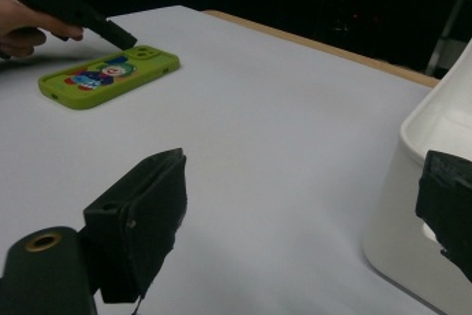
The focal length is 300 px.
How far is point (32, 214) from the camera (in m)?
0.204
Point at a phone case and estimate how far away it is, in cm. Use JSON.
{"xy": [85, 85], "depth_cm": 31.7}
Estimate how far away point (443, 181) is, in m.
0.082
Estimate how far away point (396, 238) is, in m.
0.163
